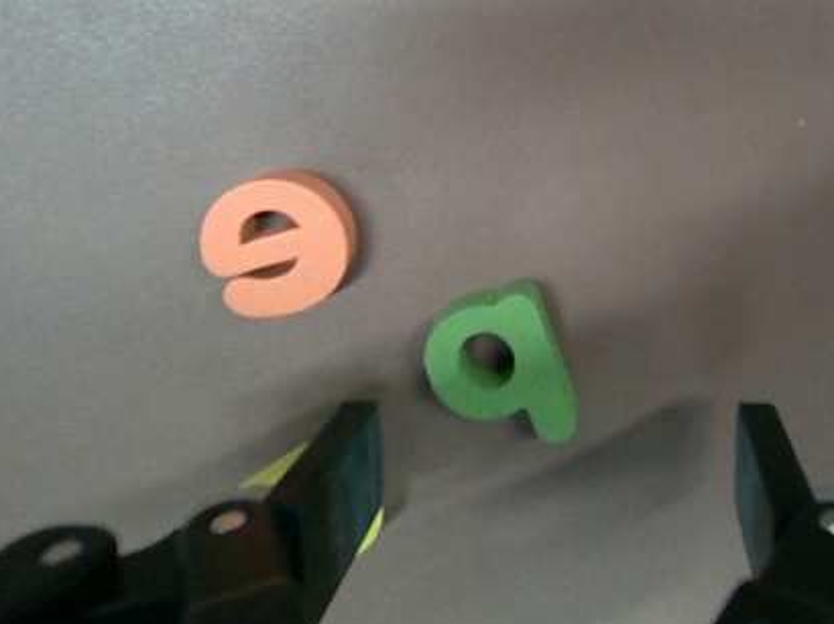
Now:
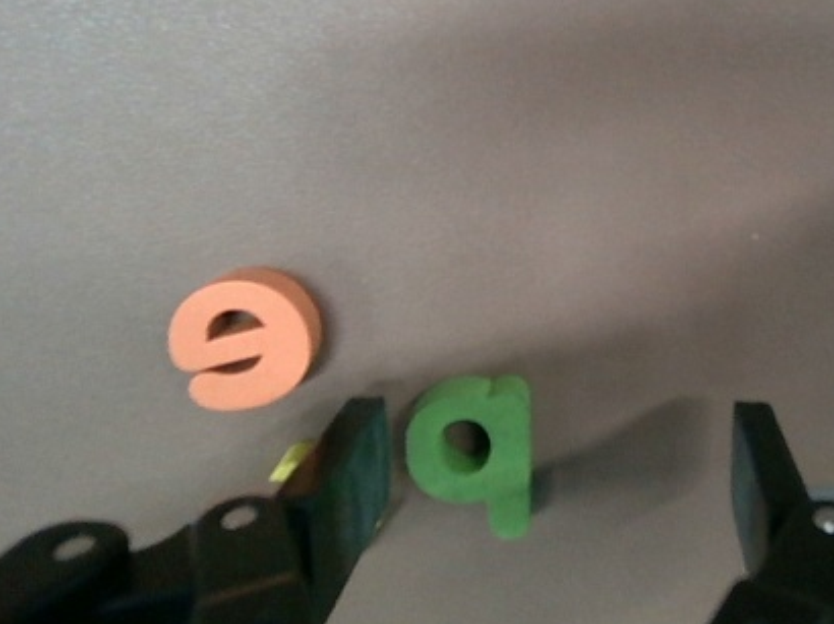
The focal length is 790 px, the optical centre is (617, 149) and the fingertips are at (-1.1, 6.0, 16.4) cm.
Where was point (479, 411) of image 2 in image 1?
[495, 320]
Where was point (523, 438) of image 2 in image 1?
[545, 336]
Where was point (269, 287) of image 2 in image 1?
[303, 186]
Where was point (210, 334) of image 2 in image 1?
[243, 237]
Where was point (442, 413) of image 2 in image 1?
[459, 327]
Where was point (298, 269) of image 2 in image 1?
[330, 171]
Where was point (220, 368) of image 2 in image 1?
[255, 273]
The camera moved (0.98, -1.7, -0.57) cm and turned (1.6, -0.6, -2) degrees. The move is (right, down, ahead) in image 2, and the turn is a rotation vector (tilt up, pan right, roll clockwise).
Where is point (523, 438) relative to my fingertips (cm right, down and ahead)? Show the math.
In image 1: (545, 336)
Lens distortion: small
Corrected for the turn = (545, 336) rotated by (-1.6, 0.6, 2) degrees = (546, 357)
Disparity in y = 357 - 438 = -81 px
Pixels from centre = 357 - 149 = 208 px
Depth = (focal length × move down - pixels from centre × move ahead) / disparity = (790 × (-1.7) - 208 × (-0.57)) / (-81) = (-1343 - (-118.56)) / (-81) = -1224.44 / (-81) = 15.1 cm
Right of the camera = (x - centre x) × depth / focal length = (523 - 617) × 15.1 / 790 = -1.8 cm
Down from the camera = (y - centre y) × depth / focal length = (438 - 149) × 15.1 / 790 = 5.5 cm
From the fingertips = (right, down, depth) - fingertips = (-1.8, 5.5, 15.1) - (-1.1, 6.0, 16.4) = (-0.7, -0.5, -1.3) cm
Is that point where the fingertips would close? yes
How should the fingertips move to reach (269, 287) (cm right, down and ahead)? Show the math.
In image 1: (303, 186)
Lens distortion: small
Corrected for the turn = (303, 186) rotated by (-1.6, 0.6, 2) degrees = (311, 197)
Disparity in y = 197 - 287 = -90 px
Pixels from centre = 197 - 149 = 48 px
Depth = (focal length × move down - pixels from centre × move ahead) / disparity = (790 × (-1.7) - 48 × (-0.57)) / (-90) = (-1343 - (-27.36)) / (-90) = -1315.64 / (-90) = 14.6 cm
Right of the camera = (x - centre x) × depth / focal length = (269 - 617) × 14.6 / 790 = -6.4 cm
Down from the camera = (y - centre y) × depth / focal length = (287 - 149) × 14.6 / 790 = 2.6 cm
From the fingertips = (right, down, depth) - fingertips = (-6.4, 2.6, 14.6) - (-1.1, 6.0, 16.4) = (-5.3, -3.4, -1.8) cm
Is that point where the fingertips would close? no
